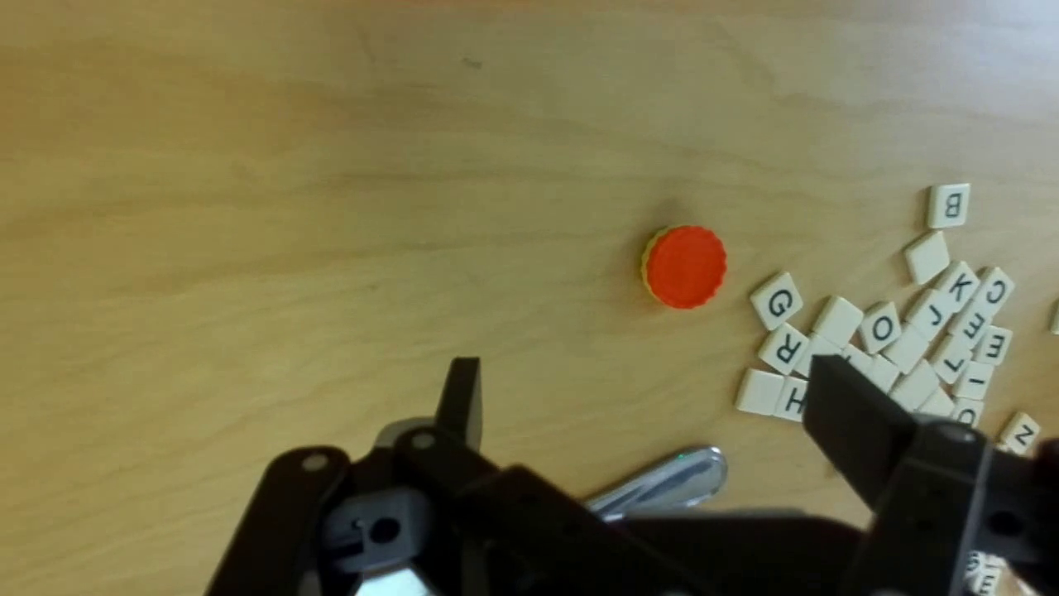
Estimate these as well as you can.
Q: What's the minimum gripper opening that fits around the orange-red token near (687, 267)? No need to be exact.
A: ~34 millimeters
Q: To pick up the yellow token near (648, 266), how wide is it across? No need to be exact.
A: ~34 millimeters
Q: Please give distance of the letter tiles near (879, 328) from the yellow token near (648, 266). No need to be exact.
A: ~126 millimeters
